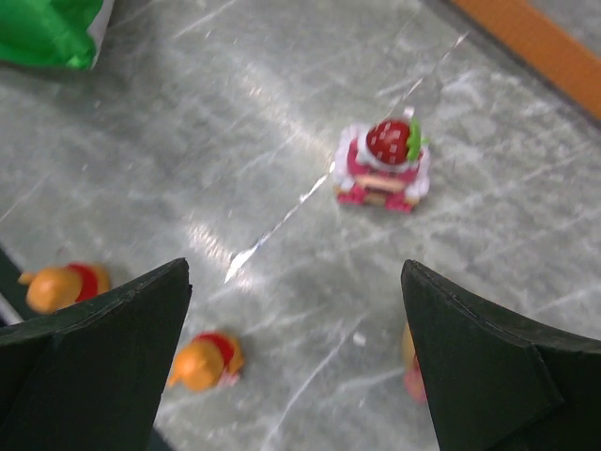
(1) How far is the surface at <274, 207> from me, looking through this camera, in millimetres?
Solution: It's 234 mm away.
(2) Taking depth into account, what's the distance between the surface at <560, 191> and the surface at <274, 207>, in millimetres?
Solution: 171 mm
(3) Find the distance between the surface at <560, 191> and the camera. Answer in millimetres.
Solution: Estimated at 215 mm.
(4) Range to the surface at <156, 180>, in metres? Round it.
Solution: Looks like 0.24 m.
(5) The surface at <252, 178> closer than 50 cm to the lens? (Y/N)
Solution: Y
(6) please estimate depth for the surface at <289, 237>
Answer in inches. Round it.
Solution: The camera is 9 in from the surface at <289, 237>.
